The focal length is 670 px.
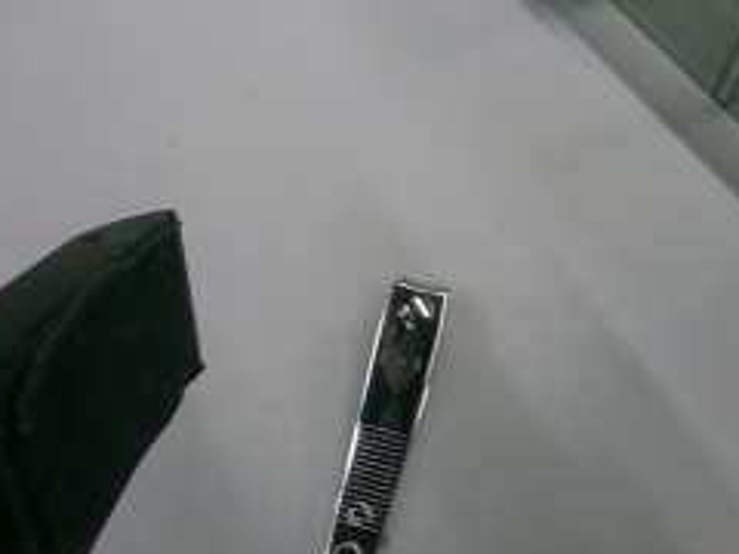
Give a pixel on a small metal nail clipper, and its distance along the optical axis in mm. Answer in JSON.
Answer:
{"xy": [383, 432], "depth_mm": 130}

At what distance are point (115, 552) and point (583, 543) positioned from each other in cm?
8.7

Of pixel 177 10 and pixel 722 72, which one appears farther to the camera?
pixel 177 10

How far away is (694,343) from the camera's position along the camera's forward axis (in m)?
0.133

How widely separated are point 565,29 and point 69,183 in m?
0.128

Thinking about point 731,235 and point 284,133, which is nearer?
point 731,235

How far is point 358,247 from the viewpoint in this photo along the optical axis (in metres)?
0.152

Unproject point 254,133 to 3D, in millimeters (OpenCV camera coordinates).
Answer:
(-27, -35, 167)

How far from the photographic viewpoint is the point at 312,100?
0.553 ft

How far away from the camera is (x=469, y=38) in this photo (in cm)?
17.0

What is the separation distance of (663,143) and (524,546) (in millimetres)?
97

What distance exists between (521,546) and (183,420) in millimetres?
71

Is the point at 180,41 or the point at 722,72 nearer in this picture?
the point at 722,72

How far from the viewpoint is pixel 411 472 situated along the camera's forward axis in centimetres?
13.2

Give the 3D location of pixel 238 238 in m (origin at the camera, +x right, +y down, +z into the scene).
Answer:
(-0.029, -0.009, 0.157)

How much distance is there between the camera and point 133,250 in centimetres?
8.1

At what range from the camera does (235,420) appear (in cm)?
14.1

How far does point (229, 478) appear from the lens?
0.137m
